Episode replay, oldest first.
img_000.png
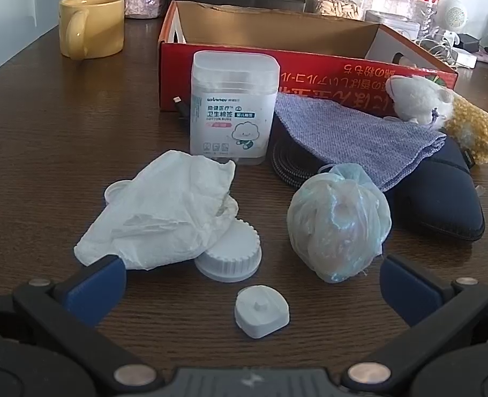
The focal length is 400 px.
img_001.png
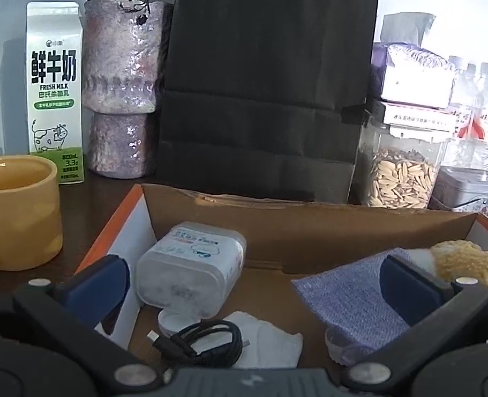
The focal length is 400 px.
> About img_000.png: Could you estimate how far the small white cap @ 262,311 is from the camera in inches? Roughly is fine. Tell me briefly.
The camera is 8 in from the small white cap @ 262,311.
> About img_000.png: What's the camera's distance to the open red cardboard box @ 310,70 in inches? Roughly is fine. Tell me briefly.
Approximately 15 in.
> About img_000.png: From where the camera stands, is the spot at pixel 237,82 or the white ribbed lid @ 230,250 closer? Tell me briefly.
The white ribbed lid @ 230,250 sits closer.
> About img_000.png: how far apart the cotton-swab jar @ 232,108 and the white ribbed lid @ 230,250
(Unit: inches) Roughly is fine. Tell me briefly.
It's about 4 in.
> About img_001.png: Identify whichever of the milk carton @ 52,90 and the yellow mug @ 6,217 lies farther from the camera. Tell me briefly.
The milk carton is the more distant one.
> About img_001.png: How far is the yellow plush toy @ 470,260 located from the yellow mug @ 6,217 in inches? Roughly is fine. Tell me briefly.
14 in or so.
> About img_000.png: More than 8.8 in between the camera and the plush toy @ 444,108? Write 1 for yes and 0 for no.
1
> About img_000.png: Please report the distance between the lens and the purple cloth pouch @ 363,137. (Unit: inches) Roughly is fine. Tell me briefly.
Depth: 12 in.
